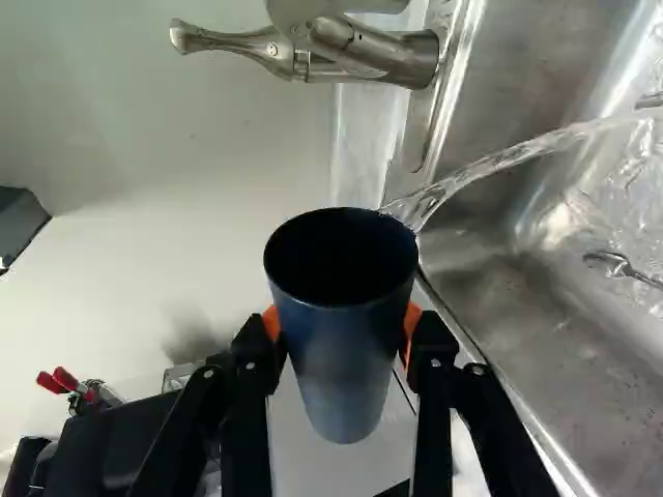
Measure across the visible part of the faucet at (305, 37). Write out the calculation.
Physical size ~ 25.4 cm
Opposite edges: (170, 28), (440, 46)
Size in pixels = sqrt((440 - 170)**2 + (46 - 28)**2) = 271 px
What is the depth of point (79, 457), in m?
0.404
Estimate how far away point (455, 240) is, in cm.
40.7
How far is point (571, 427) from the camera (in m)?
0.242
